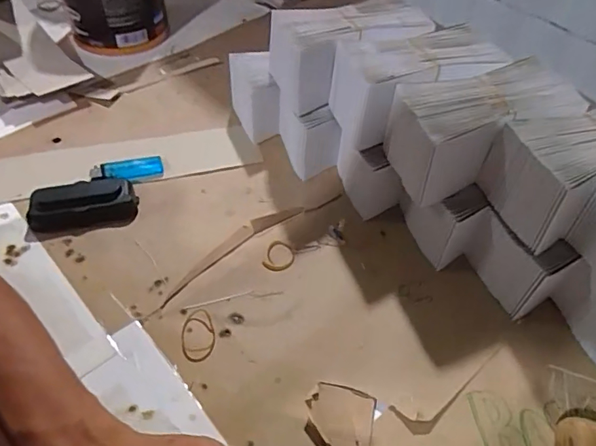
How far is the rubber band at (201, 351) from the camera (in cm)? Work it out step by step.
Edges: (199, 309), (199, 362)
Real span ≈ 4.9 cm
Apparent span = 362 − 309 = 53 px
Focal length ≈ 490 px
Distance from the camera = focal length × real span ÷ apparent span = 490 × 4.9 ÷ 53 = 45.3 cm
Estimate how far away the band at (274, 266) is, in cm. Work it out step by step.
Edges: (285, 242), (273, 271)
Real span ≈ 3.3 cm
Apparent span = √((285 − 273)² + (271 − 242)²) = 31 px
Distance from the camera = focal length × real span ÷ apparent span = 490 × 3.3 ÷ 31 = 52.2 cm
